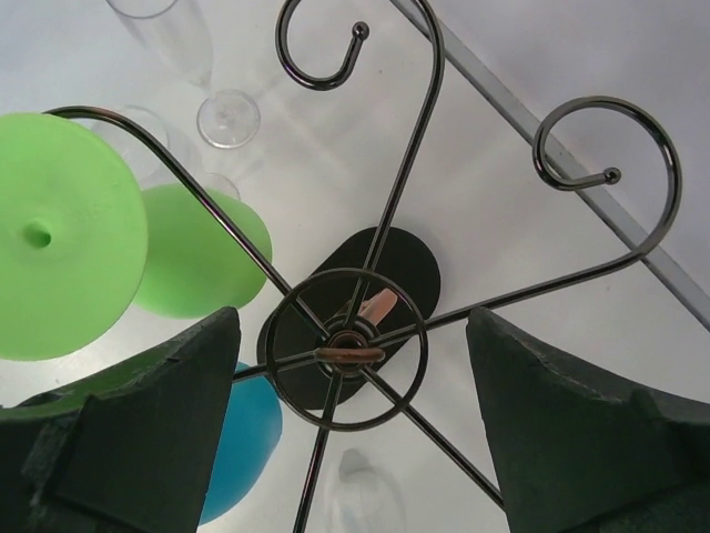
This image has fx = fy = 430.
What is the Euclidean distance between the spot at [576, 52] and the spot at [482, 247] in meters?
Answer: 0.206
Compute the depth difference, the spot at [313, 213] minus the spot at [367, 342]. Answer in meters.
Answer: 0.337
How far does the camera sit from the spot at [576, 52] in meters?
Answer: 0.398
Report the point-to-point distance between the spot at [254, 202] and the spot at [256, 43]. Answer in meters.
Answer: 0.189
